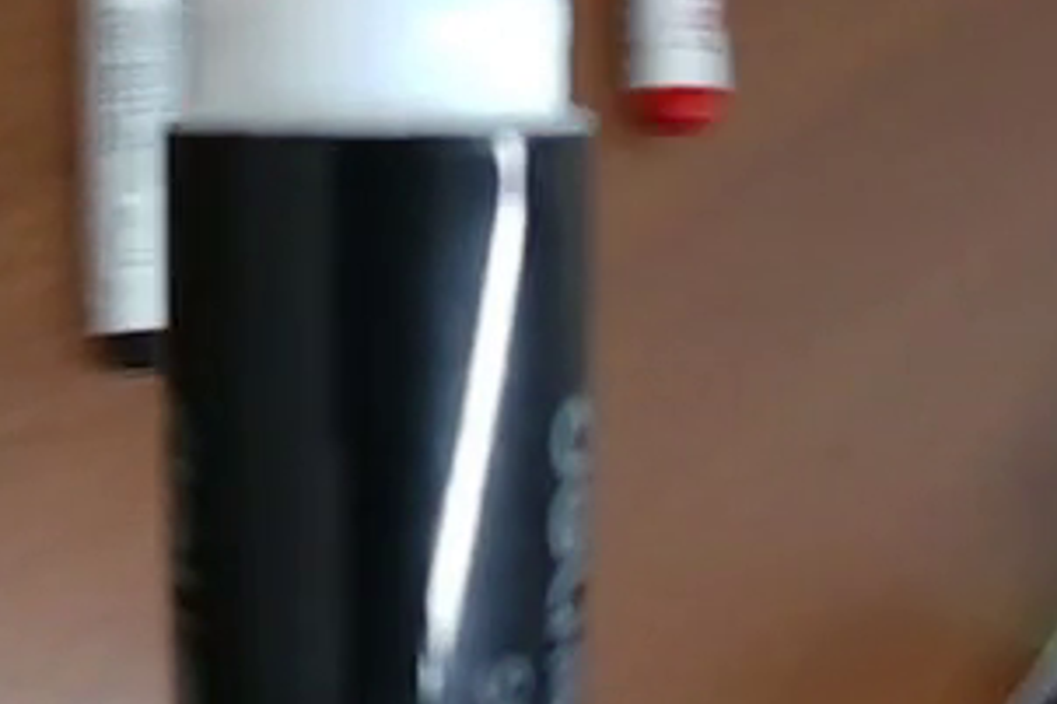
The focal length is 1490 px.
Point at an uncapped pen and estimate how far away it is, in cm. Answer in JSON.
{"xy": [376, 436], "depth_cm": 4.8}
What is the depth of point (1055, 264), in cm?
40.0
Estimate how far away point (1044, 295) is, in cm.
39.2
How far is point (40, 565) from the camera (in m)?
0.22
